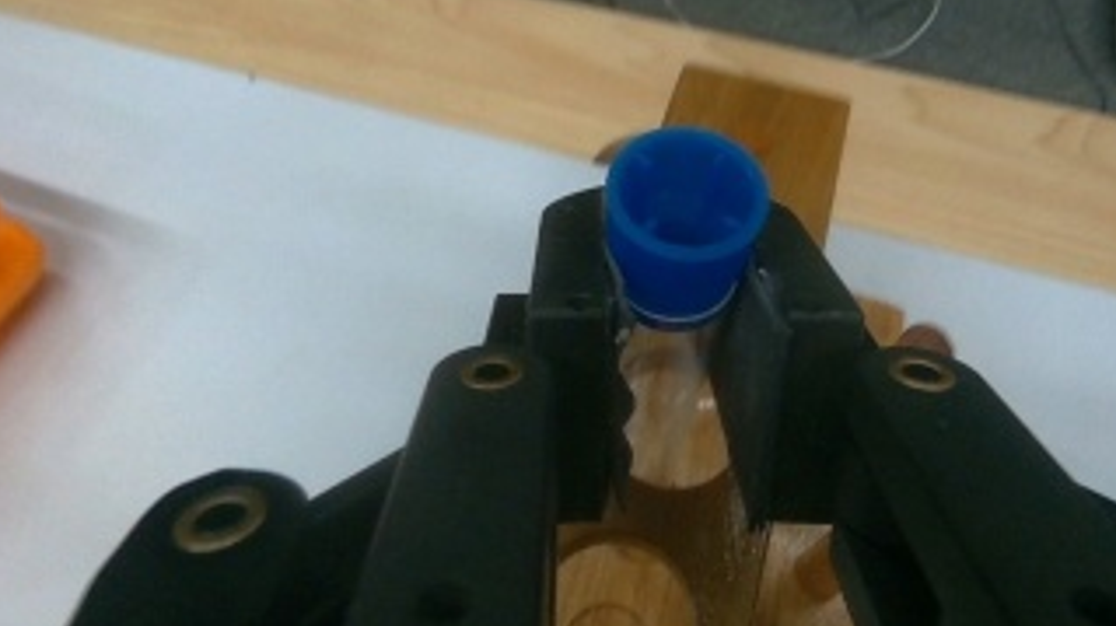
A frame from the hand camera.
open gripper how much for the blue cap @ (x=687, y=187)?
The blue cap @ (x=687, y=187) has a width of 0.7 in.
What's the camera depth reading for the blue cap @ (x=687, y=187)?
The distance from the camera to the blue cap @ (x=687, y=187) comes out to 3.5 in.
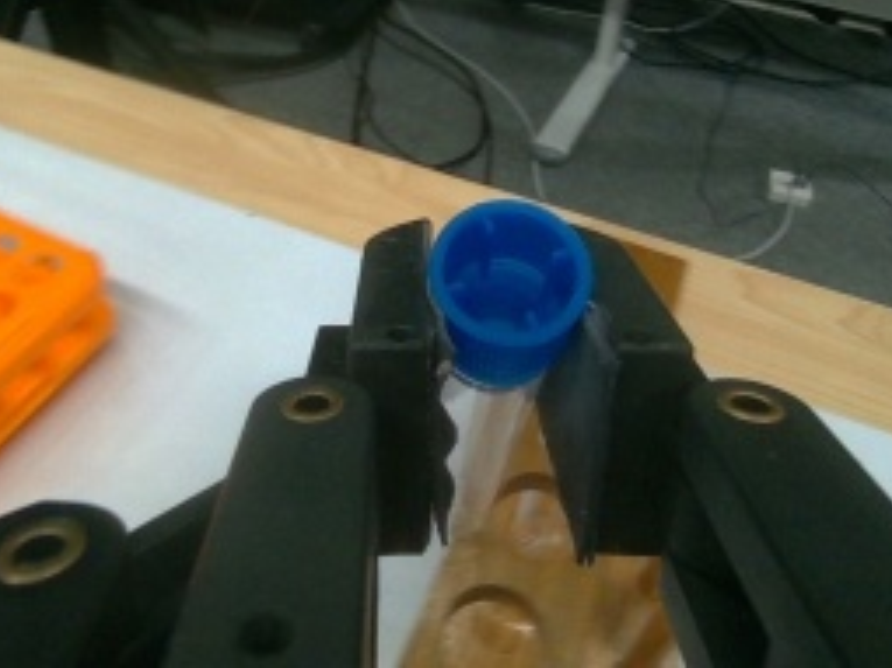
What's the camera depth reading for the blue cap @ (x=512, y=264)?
The distance from the camera to the blue cap @ (x=512, y=264) comes out to 3.5 in.
